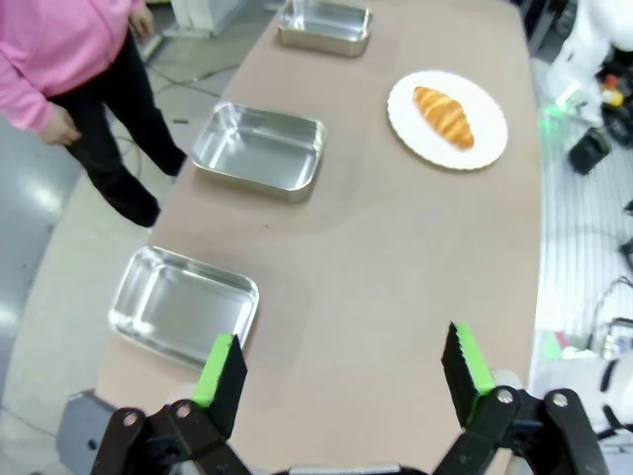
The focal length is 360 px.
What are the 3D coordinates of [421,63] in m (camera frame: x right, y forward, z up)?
(0.214, 0.644, 0.362)

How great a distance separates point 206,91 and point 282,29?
1.331 metres

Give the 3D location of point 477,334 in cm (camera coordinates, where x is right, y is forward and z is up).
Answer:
(22.7, 46.2, -13.0)

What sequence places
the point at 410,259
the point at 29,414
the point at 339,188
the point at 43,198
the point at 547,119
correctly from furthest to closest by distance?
the point at 43,198
the point at 29,414
the point at 547,119
the point at 339,188
the point at 410,259

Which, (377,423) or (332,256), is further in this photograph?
(332,256)

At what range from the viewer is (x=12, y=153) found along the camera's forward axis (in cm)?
165.5

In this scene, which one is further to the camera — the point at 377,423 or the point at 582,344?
the point at 582,344

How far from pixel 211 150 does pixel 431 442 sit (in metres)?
0.531

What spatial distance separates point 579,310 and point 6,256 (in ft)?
7.839

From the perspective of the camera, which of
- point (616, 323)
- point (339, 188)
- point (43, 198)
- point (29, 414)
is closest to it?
point (339, 188)

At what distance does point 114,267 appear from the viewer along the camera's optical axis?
143.4 cm

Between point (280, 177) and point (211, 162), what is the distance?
4.43 inches

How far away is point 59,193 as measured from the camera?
1.562 m

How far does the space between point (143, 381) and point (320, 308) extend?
0.267 metres

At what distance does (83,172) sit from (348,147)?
1.669 meters

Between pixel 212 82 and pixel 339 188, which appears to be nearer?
pixel 339 188

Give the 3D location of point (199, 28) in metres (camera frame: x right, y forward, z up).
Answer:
(-0.756, 1.951, 1.386)

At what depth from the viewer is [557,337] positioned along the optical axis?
589 millimetres

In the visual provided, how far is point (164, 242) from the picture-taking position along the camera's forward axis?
1.642ft

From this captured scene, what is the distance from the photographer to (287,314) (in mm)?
471

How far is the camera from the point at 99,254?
1.455m

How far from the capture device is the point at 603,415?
0.393m

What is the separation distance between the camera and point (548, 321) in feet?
1.981
